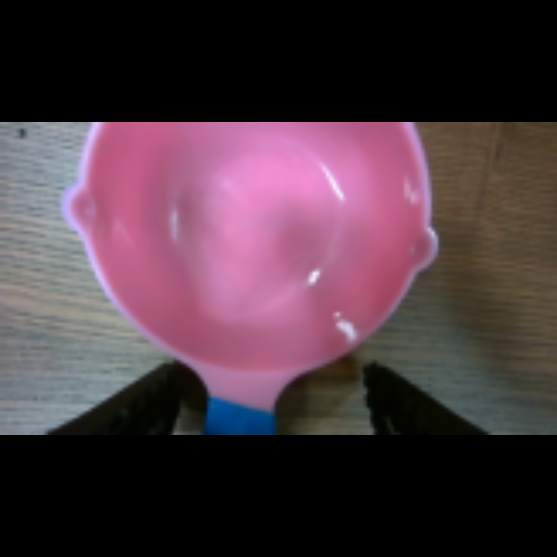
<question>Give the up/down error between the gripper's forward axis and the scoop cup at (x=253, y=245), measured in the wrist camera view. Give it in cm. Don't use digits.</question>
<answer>four centimetres up</answer>
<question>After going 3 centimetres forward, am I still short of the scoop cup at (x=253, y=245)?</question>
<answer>no</answer>
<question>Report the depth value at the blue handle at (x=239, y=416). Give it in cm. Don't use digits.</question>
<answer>seven centimetres</answer>
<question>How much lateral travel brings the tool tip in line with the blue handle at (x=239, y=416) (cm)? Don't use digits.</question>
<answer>one centimetre left</answer>
